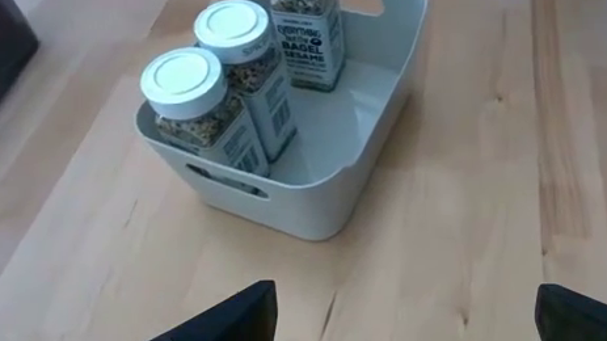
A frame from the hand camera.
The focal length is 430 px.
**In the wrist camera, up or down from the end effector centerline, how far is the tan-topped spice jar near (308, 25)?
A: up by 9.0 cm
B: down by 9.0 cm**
A

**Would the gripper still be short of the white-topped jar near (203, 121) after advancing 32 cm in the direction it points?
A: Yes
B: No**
B

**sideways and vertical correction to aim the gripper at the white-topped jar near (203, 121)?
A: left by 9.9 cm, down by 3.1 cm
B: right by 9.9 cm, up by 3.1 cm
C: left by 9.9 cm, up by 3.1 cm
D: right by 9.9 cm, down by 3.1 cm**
C

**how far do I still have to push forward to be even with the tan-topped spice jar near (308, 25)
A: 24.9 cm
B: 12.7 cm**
A

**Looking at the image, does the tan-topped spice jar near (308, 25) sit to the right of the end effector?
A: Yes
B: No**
B

